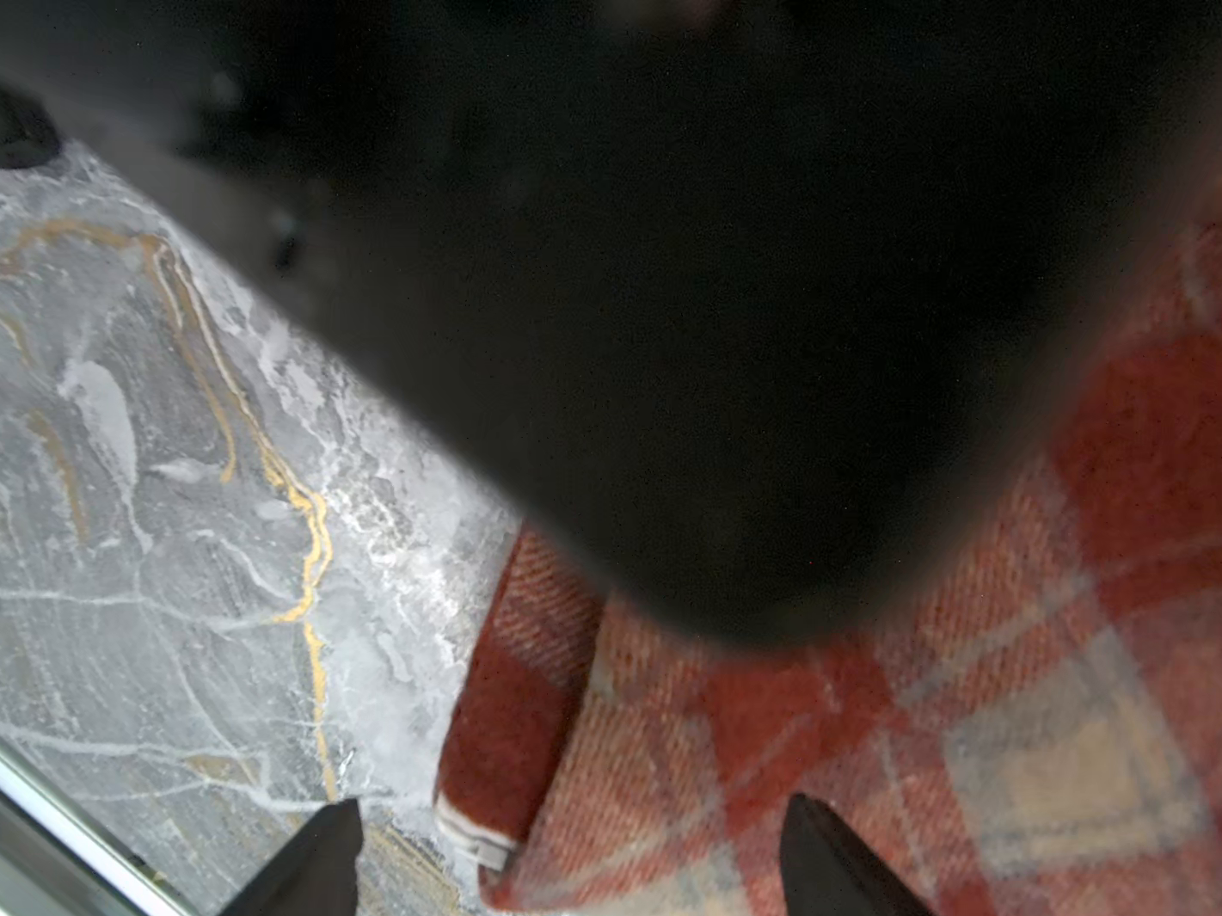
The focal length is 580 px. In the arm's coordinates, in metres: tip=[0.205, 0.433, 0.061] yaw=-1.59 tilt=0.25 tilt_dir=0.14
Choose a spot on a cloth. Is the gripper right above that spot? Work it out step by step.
Cloth: at (1118, 668)
Spot straight below the gripper: (592, 761)
Gap right in the picture ≈ 0.101 m
Gap up in the picture ≈ 0.020 m
Picture right, in the arm's axes = (cos(yaw), sin(yaw)) = (cos(-1.59), sin(-1.59)) = (-0.019, -1.000)
Picture up, in the arm's axes = (-sin(yaw), cos(yaw)) = (1.000, -0.019)
Move = gap right × picture right + gap up × picture up = 0.101 × (-0.019, -1.000) + 0.020 × (1.000, -0.019) = (0.018, -0.101) m
New position = tip + move = (0.205, 0.433) + (0.018, -0.101) = (0.223, 0.332) m
Distance to move = √(0.018² + (-0.101)²) = 0.103 m
Lined up (within 0.02 m)? 0.103 ≥ 0.02, so no
